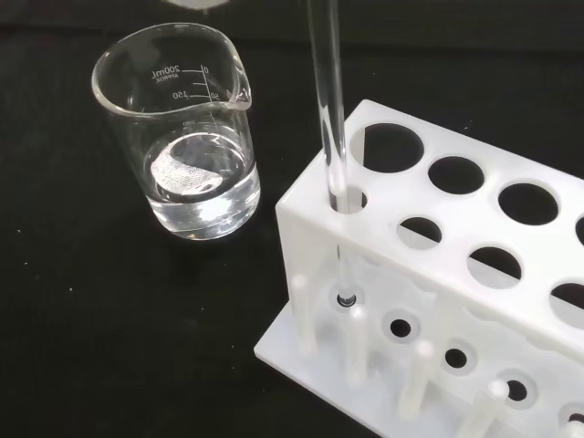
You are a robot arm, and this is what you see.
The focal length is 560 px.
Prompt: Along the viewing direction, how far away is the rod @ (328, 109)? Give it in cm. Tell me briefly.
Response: Measured from the camera, the rod @ (328, 109) is 18 cm away.

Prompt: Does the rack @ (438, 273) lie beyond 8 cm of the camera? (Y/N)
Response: Y

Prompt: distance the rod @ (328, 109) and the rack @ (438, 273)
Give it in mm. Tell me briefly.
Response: The rod @ (328, 109) and the rack @ (438, 273) are 68 mm apart.

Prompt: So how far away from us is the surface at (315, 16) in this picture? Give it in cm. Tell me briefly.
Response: Seen from the camera, the surface at (315, 16) lies at a depth of 16 cm.

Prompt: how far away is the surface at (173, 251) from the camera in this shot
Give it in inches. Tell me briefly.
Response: The surface at (173, 251) is at a depth of 12 in.

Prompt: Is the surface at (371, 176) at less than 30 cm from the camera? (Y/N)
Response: Y

